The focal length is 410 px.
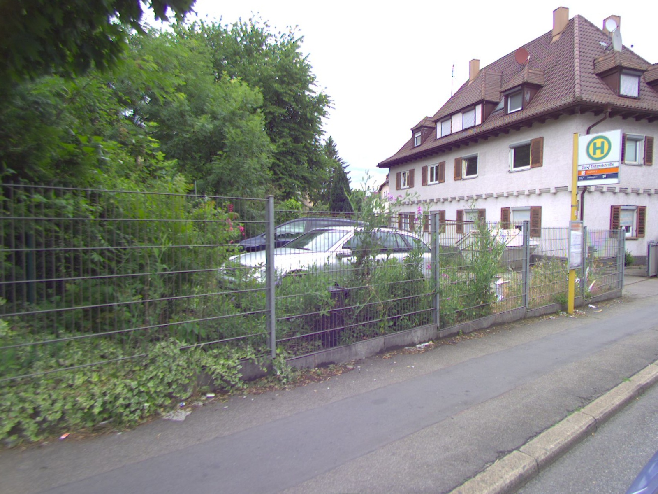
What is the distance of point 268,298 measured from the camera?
542 cm

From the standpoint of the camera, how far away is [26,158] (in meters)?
3.55

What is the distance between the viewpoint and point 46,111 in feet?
15.0

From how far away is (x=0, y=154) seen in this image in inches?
140

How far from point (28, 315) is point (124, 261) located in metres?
1.01

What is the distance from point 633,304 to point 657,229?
38.8ft

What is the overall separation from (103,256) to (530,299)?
649 centimetres

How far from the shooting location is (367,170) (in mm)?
4627

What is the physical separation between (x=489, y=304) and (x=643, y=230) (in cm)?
1560

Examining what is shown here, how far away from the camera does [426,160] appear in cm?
2679

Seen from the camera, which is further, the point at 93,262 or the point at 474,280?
the point at 474,280

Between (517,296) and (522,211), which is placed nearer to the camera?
(517,296)

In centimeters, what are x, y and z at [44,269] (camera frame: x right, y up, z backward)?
(-347, -26, -517)

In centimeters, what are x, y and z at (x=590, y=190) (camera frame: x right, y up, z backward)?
(1069, 220, -1614)

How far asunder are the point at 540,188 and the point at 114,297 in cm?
1790

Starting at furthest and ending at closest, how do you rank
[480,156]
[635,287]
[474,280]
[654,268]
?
[480,156], [654,268], [635,287], [474,280]

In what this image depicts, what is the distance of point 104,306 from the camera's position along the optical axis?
13.2ft

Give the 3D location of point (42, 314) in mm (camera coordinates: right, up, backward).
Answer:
(-2743, -620, -4067)

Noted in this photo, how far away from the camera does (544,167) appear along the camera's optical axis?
17.2 m

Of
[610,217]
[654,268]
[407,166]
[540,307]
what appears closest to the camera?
[540,307]

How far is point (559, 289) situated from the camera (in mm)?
7952

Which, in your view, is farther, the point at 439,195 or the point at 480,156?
the point at 439,195

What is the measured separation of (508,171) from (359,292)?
17.0m
